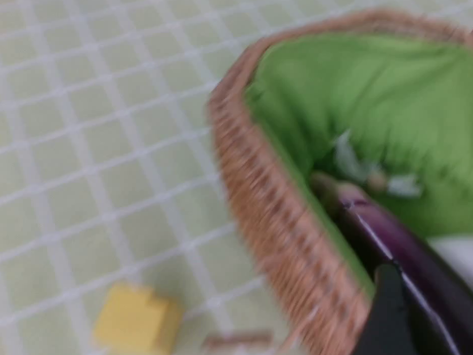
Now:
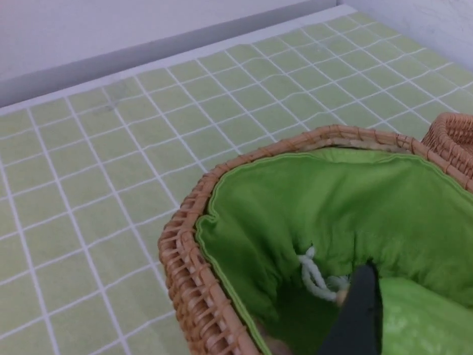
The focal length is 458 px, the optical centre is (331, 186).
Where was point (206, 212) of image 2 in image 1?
[253, 80]
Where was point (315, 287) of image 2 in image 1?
[346, 170]
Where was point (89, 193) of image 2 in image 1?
[123, 62]
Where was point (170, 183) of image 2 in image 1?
[204, 60]
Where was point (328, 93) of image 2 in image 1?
out of view
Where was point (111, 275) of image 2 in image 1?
[147, 142]
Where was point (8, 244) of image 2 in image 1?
[47, 104]
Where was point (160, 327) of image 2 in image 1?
[198, 194]
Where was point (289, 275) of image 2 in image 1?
[321, 157]
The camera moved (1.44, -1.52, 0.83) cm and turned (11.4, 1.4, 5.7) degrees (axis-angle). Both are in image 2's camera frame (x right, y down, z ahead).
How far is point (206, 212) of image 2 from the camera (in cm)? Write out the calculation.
Same point in image 1: (253, 80)
Lens distortion: small
Without the rotation = (253, 80) rotated by (-11.4, -1.4, -5.7) degrees = (238, 181)
Disparity in x = 238 - 206 = 32 px
Pixels from centre = 238 - 331 = -93 px
Depth = (focal length * move right - pixels from centre * move ahead) / disparity = (458 * 1.44 - (-93) * 0.83) / 32 = (659.52 - (-77.19)) / 32 = 736.71 / 32 = 23.0 cm
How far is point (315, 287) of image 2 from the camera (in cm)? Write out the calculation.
Same point in image 1: (346, 170)
Lens distortion: small
Without the rotation = (346, 170) rotated by (-11.4, -1.4, -5.7) degrees = (338, 261)
Disparity in y = 261 - 287 = -26 px
Pixels from centre = 261 - 186 = 75 px
Depth = (focal length * move down - pixels from centre * move ahead) / disparity = (458 * (-1.52) - 75 * 0.83) / (-26) = (-696.16 - 62.25) / (-26) = -758.41 / (-26) = 29.2 cm
